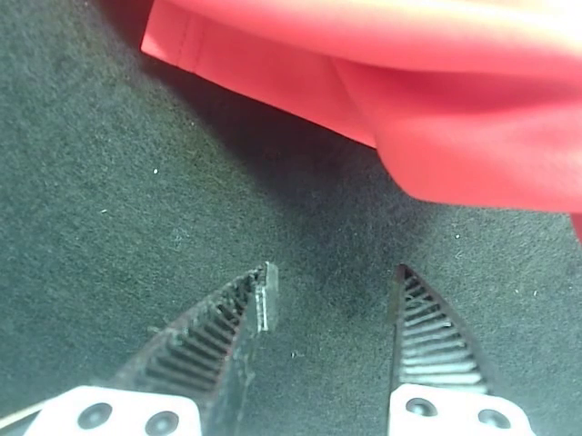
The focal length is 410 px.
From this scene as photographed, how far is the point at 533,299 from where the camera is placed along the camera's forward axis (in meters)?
0.181

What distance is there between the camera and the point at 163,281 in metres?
0.157

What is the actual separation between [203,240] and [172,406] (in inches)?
3.40

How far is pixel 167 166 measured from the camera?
0.493ft

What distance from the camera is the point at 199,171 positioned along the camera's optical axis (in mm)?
152

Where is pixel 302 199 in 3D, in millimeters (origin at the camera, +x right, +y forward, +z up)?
(6, 159, 5)

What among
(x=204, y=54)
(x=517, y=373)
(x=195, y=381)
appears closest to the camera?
(x=195, y=381)

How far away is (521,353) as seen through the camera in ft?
0.604

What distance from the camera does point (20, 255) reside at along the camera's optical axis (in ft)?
0.486

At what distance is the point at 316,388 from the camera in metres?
0.174

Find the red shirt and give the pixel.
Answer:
(409, 100)

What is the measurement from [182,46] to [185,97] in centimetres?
1.7

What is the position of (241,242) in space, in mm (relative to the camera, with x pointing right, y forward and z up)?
(-17, 158, -12)

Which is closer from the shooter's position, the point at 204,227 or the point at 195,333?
the point at 195,333

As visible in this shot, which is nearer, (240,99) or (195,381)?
(195,381)

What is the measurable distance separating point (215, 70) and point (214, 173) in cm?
3.6

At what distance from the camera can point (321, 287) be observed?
166 millimetres

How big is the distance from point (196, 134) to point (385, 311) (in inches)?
4.06
